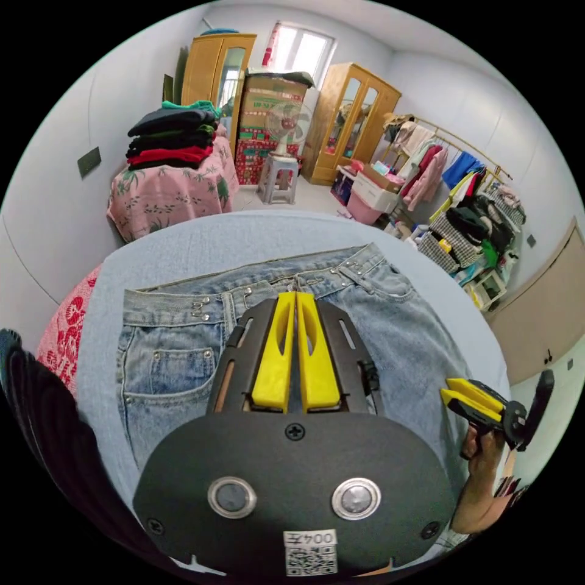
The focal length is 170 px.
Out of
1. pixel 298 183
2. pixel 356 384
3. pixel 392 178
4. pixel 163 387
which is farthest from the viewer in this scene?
pixel 298 183

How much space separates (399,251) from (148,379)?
516 mm

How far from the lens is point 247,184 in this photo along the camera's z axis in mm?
1963

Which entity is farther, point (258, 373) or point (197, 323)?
point (197, 323)

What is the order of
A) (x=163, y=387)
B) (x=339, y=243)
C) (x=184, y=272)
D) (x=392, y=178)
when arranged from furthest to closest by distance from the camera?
(x=392, y=178) → (x=339, y=243) → (x=184, y=272) → (x=163, y=387)

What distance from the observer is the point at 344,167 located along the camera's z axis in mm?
1943

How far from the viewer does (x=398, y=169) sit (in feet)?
4.817

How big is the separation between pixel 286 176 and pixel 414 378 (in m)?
2.195

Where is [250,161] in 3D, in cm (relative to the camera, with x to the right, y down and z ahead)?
(-55.6, -169.9, 171.3)

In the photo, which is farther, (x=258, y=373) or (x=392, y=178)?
(x=392, y=178)

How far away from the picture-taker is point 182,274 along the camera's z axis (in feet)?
0.705

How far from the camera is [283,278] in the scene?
0.236 m

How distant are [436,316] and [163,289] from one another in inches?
18.74

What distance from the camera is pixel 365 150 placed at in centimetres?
203.4

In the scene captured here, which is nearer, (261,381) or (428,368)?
(261,381)

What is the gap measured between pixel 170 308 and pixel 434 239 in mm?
1528

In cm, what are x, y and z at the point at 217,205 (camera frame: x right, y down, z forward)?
(-40.7, -48.2, 77.1)

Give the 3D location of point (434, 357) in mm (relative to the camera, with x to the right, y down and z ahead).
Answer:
(243, 103, 230)

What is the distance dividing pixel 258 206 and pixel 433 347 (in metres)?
1.910

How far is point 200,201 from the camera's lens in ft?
2.315

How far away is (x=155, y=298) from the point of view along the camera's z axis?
17.7 centimetres

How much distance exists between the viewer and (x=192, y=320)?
0.591 feet

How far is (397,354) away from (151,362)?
12.21 inches
